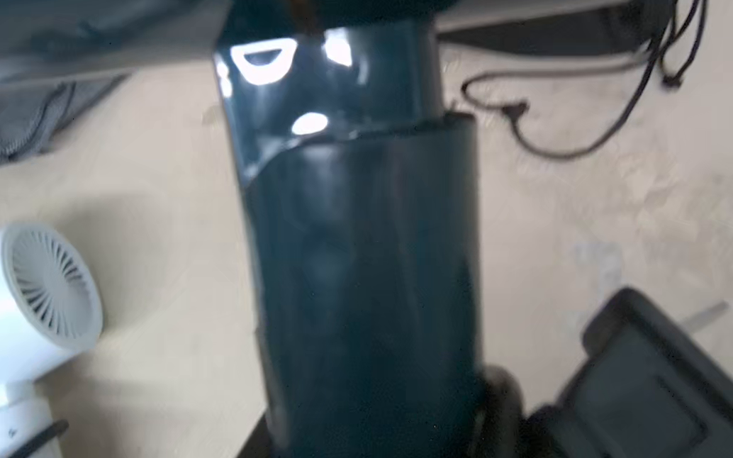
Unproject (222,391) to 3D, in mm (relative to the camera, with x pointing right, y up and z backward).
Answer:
(-73, -75, -259)

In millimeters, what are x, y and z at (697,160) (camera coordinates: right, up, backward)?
(196, 38, -272)

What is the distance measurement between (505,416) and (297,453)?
1.20 inches

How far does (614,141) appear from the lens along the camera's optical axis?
280 millimetres

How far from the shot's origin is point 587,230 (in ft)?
0.875

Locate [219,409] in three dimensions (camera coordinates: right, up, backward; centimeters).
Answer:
(-7.3, -8.3, -25.7)

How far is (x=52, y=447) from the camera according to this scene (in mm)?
231

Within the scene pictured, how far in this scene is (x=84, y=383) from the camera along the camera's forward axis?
0.877ft

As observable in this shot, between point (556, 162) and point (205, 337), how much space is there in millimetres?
219

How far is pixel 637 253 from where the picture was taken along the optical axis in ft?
0.854

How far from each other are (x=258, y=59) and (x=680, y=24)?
0.346 metres

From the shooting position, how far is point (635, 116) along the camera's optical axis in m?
0.284

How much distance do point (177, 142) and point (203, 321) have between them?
0.354 ft

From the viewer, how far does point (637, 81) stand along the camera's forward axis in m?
0.289

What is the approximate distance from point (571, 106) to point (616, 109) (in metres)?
0.027

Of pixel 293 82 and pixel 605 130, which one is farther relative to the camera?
pixel 605 130

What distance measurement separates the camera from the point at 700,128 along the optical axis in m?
0.277

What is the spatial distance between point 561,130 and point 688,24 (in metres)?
0.116

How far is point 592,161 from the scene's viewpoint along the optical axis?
0.911ft
